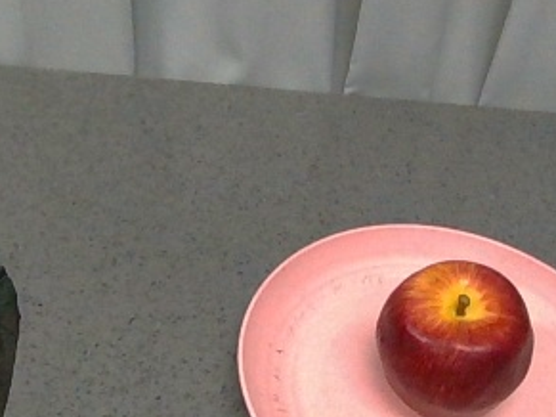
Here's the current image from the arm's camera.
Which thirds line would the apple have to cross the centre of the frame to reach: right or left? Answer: left
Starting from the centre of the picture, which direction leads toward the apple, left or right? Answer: right
